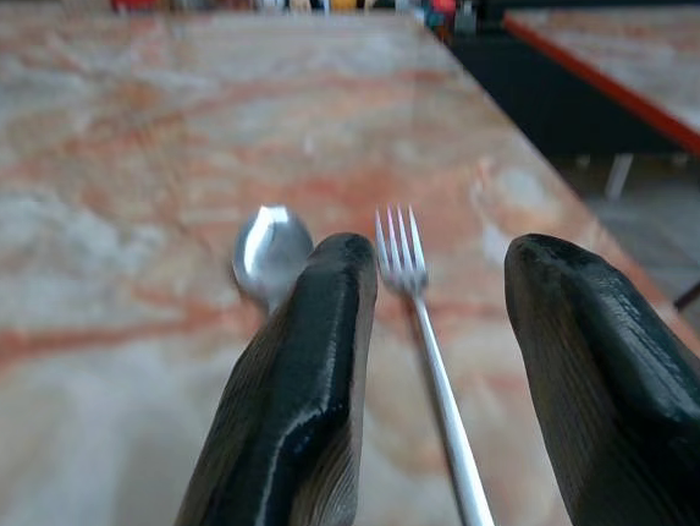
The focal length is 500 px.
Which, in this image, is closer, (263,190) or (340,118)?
(263,190)

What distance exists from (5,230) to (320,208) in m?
0.175

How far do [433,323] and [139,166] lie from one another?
0.239 meters

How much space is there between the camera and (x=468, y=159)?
1.138 feet

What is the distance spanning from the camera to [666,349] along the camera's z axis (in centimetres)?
5.9

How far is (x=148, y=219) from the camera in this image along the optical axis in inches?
11.38

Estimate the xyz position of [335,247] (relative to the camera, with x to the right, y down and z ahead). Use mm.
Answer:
(-3, -3, 89)

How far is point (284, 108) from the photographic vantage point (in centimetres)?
43.4

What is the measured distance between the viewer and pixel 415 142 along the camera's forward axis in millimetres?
374

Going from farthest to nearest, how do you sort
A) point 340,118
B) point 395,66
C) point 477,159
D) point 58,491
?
point 395,66, point 340,118, point 477,159, point 58,491

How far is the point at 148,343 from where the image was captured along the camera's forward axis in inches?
8.30

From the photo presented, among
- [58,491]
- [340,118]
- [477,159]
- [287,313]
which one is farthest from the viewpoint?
[340,118]

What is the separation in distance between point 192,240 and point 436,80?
0.334 m

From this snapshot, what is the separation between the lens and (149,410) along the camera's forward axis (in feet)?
0.601

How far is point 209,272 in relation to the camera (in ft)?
0.814

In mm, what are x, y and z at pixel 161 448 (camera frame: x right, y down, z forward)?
(-64, 62, 170)

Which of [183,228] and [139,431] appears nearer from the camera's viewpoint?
[139,431]

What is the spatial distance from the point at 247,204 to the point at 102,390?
0.141m

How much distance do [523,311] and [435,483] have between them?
9.1 centimetres

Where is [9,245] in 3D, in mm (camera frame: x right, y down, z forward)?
(-182, -10, 270)

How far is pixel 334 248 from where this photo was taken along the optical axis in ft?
0.288

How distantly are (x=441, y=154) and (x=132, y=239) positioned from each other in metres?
0.212

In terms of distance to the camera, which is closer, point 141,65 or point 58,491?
point 58,491
